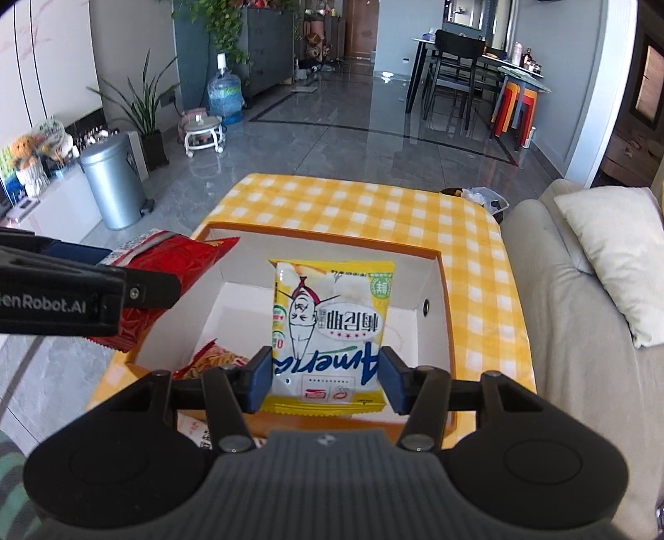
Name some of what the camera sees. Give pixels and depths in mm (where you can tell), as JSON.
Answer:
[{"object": "orange packet", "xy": [212, 359]}, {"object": "yellow snack bag", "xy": [330, 332], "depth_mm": 135}, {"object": "orange box", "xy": [444, 283], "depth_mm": 317}]

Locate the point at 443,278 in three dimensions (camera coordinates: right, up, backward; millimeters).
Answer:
(126, 2, -323)

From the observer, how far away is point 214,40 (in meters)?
1.842

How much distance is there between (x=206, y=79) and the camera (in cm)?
205.6

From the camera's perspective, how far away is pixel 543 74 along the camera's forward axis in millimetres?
1788

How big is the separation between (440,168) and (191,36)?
2.091 meters

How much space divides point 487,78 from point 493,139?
98.1cm

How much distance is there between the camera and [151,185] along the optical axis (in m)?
1.449

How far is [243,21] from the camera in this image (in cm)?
180.0

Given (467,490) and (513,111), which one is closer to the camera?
(467,490)

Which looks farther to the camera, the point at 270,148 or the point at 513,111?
the point at 513,111

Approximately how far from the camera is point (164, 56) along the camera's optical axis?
4.978 feet

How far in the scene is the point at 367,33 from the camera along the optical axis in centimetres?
413.8

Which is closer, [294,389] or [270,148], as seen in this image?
[294,389]

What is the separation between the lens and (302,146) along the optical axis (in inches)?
71.12

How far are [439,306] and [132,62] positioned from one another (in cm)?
211.7

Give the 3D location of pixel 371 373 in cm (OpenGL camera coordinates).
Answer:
(2.0, -4.2, -13.6)

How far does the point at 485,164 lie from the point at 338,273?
7.136ft
